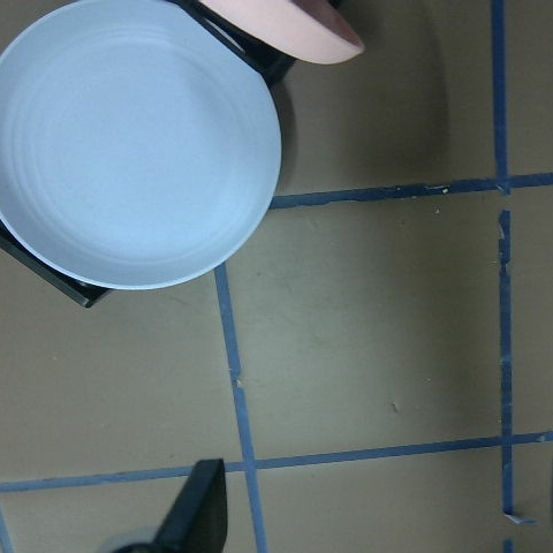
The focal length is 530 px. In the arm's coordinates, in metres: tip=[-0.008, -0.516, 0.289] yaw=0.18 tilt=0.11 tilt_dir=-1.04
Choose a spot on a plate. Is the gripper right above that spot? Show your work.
Plate: pixel (128, 137)
Going straight down, the gripper lands at: (345, 269)
Error right in the picture: about -0.161 m
Error up in the picture: about 0.112 m
Picture right, in the arm's axes = (cos(yaw), sin(yaw)) = (cos(0.18), sin(0.18)) = (0.984, 0.179)
Picture up, in the arm's axes = (-sin(yaw), cos(yaw)) = (-0.179, 0.984)
Move = error right * picture right + error up * picture up = -0.161 * (0.984, 0.179) + 0.112 * (-0.179, 0.984) = (-0.178, 0.081) m
Target = tip + move = (-0.008, -0.516) + (-0.178, 0.081) = (-0.186, -0.435) m
Distance to move = sqrt((-0.178)^2 + 0.081^2) = 0.196 m
Lined up (within 0.02 m)? 0.196 >= 0.02, so no
